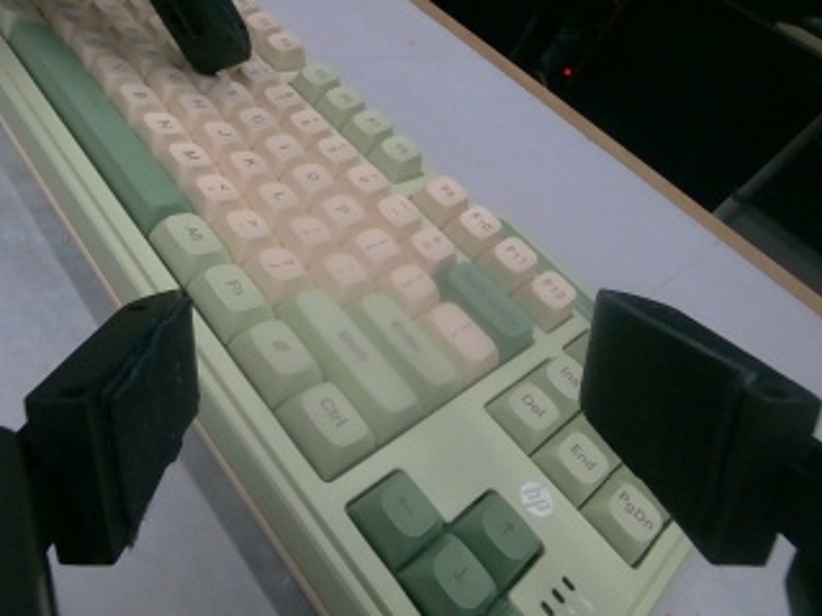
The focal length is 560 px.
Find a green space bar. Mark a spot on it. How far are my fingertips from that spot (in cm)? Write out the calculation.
Where the fingertips would meet: pixel (389, 340), depth ≈ 11.2 cm
Green space bar: pixel (152, 198), depth ≈ 17.4 cm
Ahead = object depth - fingertip depth = 17.4 - 11.2 = 6.2 cm
Right of the fingertips ≈ -6.9 cm
Down from the fingertips ≈ -4.1 cm
Straight-line distance = sqrt(ahead^2 + right^2 + down^2) = sqrt(6.2^2 + (-6.9)^2 + (-4.1)^2) = 10.1 cm
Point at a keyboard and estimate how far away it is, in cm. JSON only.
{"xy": [443, 494], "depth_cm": 14.6}
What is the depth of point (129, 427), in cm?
7.1
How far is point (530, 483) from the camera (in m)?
0.155
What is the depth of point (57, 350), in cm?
16.0
